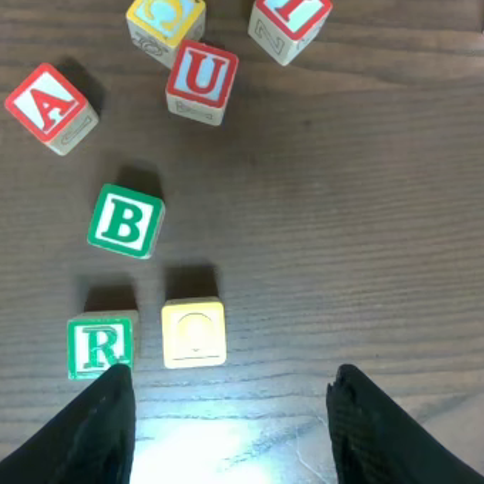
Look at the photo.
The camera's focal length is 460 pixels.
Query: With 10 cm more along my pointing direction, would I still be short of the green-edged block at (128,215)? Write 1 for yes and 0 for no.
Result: 1
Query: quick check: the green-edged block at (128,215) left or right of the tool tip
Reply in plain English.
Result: From what I can see, left.
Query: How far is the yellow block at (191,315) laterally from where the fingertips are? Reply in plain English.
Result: Best guess: 1.7 cm to the left.
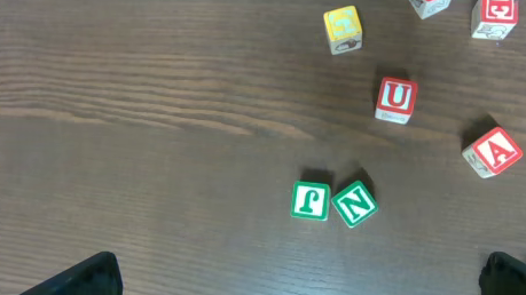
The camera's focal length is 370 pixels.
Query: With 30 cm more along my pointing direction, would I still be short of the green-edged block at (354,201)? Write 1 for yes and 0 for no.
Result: 0
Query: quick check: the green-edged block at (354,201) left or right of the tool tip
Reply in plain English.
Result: From what I can see, right.
